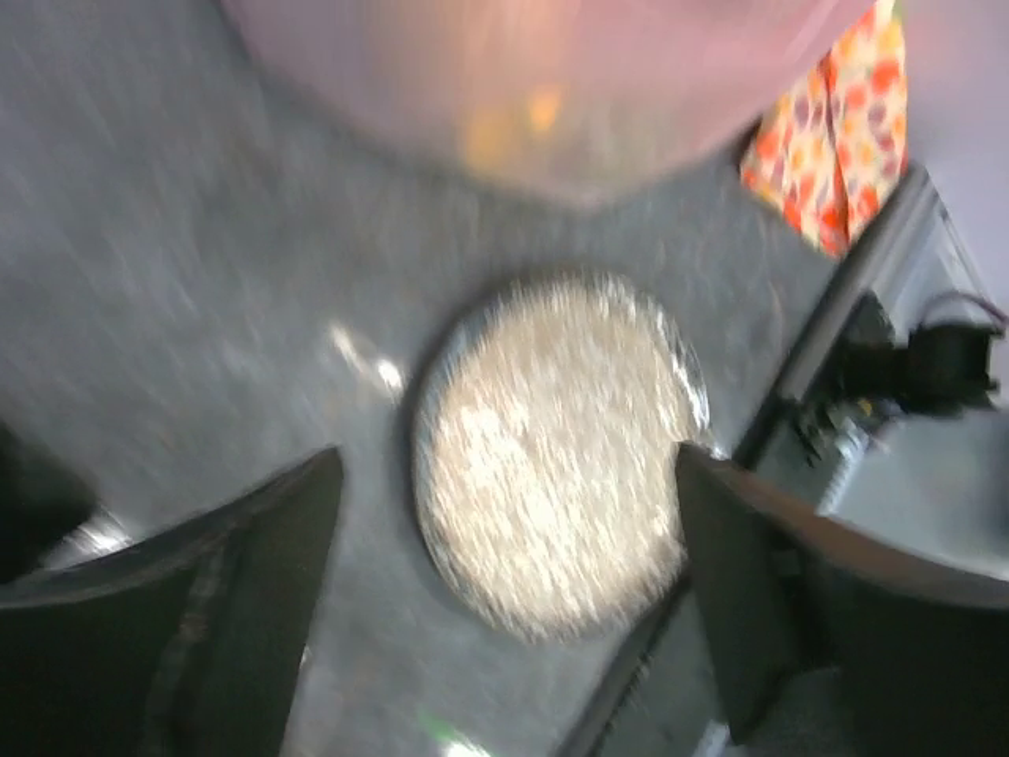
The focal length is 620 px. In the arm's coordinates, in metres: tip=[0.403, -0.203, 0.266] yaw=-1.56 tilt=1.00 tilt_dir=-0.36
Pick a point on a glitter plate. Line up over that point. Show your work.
Glitter plate: at (562, 393)
Spot straight below the gripper: (300, 420)
Offset right in the picture ≈ 0.189 m
Offset up in the picture ≈ 0.016 m
Picture right, in the arm's axes = (cos(yaw), sin(yaw)) = (cos(-1.56), sin(-1.56)) = (0.011, -1.000)
Picture up, in the arm's axes = (-sin(yaw), cos(yaw)) = (1.000, 0.011)
Move = offset right × picture right + offset up × picture up = 0.189 × (0.011, -1.000) + 0.016 × (1.000, 0.011) = (0.018, -0.189) m
Target = tip + move = (0.403, -0.203) + (0.018, -0.189) = (0.421, -0.392) m
Distance to move = √(0.018² + (-0.189)²) = 0.190 m
Lined up to begin with (within 0.02 m)? 0.190 ≥ 0.02, so no
